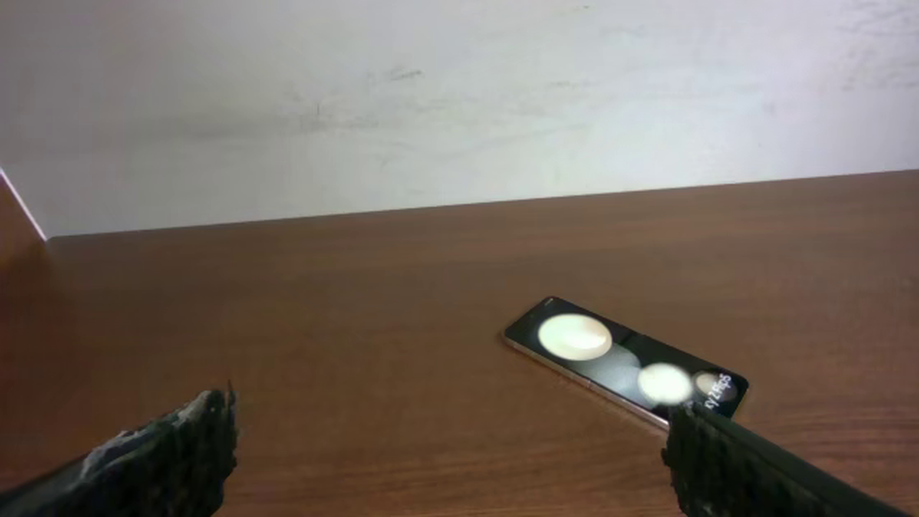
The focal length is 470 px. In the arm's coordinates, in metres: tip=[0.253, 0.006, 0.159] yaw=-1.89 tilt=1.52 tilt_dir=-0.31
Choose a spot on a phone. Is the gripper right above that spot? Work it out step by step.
Phone: pixel (626, 361)
Where the gripper would land: below the image
Gap right in the image ≈ 0.107 m
Gap up in the image ≈ 0.196 m
Image right, in the arm's axes = (cos(yaw), sin(yaw)) = (cos(-1.89), sin(-1.89)) = (-0.314, -0.949)
Image up, in the arm's axes = (-sin(yaw), cos(yaw)) = (0.949, -0.314)
Move = gap right × image right + gap up × image up = 0.107 × (-0.314, -0.949) + 0.196 × (0.949, -0.314) = (0.152, -0.163) m
Goal = tip + move = (0.253, 0.006) + (0.152, -0.163) = (0.405, -0.157) m
Length of the move = √(0.152² + (-0.163)²) = 0.223 m
Lined up (within 0.02 m)? 0.223 ≥ 0.02, so no
